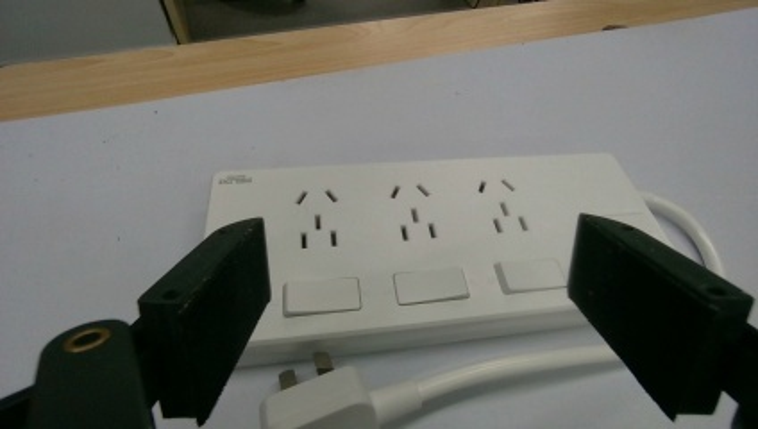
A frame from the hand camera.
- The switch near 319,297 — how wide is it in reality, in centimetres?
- 1.3 cm
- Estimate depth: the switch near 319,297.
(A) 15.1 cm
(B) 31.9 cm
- A
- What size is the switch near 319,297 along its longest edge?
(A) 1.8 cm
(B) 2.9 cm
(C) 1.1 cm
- B
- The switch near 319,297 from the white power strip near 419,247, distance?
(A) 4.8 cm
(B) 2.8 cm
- A
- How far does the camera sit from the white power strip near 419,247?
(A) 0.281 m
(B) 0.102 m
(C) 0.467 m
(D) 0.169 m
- D
